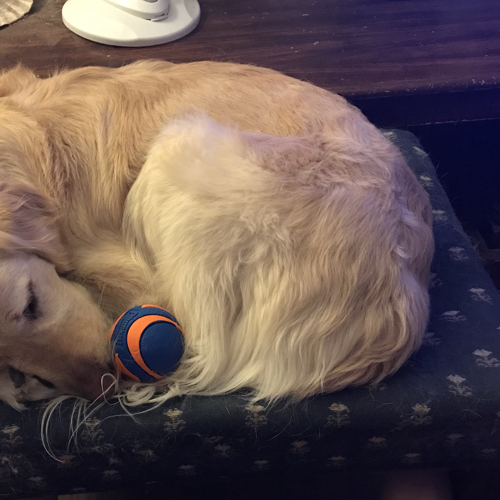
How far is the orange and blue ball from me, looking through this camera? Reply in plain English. Its depth is about 58.2 cm.
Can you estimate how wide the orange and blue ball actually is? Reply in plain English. 6.7 cm wide.
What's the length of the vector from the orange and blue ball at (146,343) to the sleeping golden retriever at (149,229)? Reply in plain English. They're about 11.7 cm apart.
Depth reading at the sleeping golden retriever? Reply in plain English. The camera is 64.3 cm from the sleeping golden retriever.
